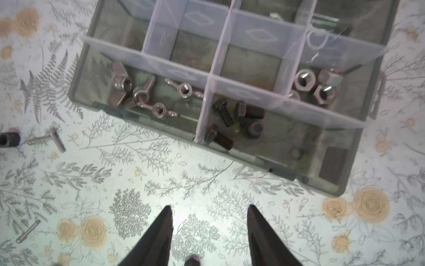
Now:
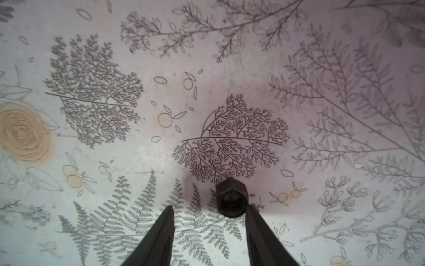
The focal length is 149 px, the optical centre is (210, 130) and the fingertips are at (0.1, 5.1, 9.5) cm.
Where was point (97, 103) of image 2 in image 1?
[130, 217]
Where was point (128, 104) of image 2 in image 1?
[144, 217]
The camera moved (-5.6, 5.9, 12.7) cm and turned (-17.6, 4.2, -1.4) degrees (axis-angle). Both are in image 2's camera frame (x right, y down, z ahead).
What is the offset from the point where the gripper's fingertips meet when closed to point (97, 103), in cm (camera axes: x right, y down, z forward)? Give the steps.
In image 1: (130, 217)
Lens distortion: small, but non-square pixels can throw off triangulation
Depth ≈ 9.5 cm
Right of the camera = (x - centre x) · depth / focal length = (97 - 210) · 9.5 / 149 = -7.2 cm
Down from the camera = (y - centre y) · depth / focal length = (103 - 130) · 9.5 / 149 = -1.7 cm
Offset = (right, down, depth) - fingertips = (-7.2, -1.7, 9.5) - (0.1, 5.1, 9.5) = (-7.3, -6.8, 0.0) cm
Is that point where the fingertips would close? no
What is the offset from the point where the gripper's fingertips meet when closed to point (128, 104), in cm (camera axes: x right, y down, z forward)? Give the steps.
In image 1: (144, 217)
Lens distortion: small, but non-square pixels can throw off triangulation
Depth ≈ 9.5 cm
Right of the camera ≈ -5.2 cm
Down from the camera ≈ -1.5 cm
Offset = (right, down, depth) - fingertips = (-5.2, -1.5, 9.5) - (0.1, 5.1, 9.5) = (-5.3, -6.6, 0.0) cm
Is that point where the fingertips would close? no
